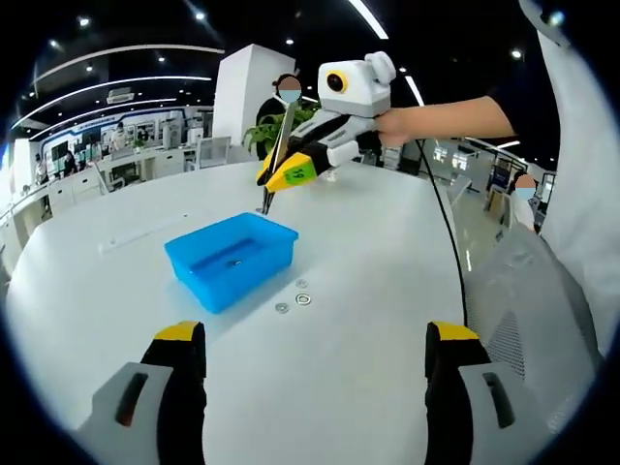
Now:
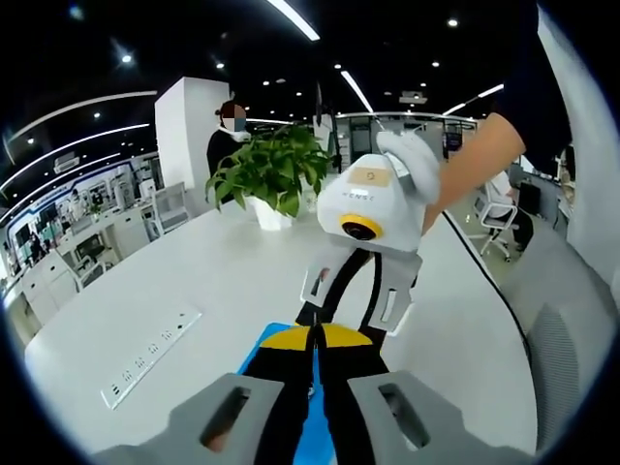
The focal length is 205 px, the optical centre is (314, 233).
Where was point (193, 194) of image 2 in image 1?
[237, 151]
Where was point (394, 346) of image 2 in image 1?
[330, 266]
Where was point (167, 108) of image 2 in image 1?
[231, 68]
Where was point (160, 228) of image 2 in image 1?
[197, 169]
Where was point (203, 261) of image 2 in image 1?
[224, 188]
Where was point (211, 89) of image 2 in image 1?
[277, 61]
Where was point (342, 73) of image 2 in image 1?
[406, 77]
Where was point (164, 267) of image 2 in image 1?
[190, 187]
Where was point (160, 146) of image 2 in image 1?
[216, 102]
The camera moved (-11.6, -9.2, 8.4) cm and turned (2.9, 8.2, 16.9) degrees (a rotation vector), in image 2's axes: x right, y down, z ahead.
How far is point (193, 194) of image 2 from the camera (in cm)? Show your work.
Match in image 1: (237, 151)
Lens distortion: too large to triangulate
Depth by eye ≈ 255.0 cm
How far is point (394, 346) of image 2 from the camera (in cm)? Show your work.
Match in image 1: (330, 266)
Lens distortion: too large to triangulate
Depth by eye ≈ 23.9 cm
